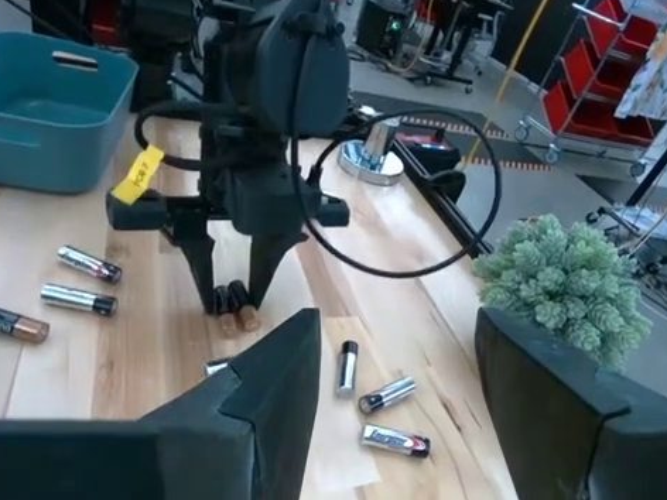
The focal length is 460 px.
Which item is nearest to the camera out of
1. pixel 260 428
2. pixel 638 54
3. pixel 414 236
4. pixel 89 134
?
pixel 260 428

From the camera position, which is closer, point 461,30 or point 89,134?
point 89,134

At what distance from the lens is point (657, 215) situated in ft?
9.774

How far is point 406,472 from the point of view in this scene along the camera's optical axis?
311mm

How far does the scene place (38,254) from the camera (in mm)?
378

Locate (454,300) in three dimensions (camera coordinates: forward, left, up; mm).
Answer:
(486, -131, -54)

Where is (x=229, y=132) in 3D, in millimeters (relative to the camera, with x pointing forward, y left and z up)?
(314, 70, 80)

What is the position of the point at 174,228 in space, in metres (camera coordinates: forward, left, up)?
(0.326, 0.111, 0.015)

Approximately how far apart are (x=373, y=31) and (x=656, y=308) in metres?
3.753

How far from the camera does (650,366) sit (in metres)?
2.027

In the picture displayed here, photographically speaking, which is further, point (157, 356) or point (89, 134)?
point (89, 134)

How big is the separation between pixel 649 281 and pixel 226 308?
3.062 meters

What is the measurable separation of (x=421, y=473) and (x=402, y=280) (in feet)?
0.704

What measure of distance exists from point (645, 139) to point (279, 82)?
464.4 centimetres

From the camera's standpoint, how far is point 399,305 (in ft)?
1.490

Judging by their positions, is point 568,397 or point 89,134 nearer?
point 568,397

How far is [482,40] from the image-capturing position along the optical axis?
512.1cm

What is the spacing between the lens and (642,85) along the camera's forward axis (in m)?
3.447

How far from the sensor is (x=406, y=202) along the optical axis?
25.09 inches

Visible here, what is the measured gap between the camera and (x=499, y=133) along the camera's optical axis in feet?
13.121

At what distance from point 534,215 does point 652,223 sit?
30.20 inches

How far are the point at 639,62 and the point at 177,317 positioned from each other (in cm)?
425.6

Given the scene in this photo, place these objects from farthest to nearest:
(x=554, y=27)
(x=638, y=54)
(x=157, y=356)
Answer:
(x=554, y=27) → (x=638, y=54) → (x=157, y=356)
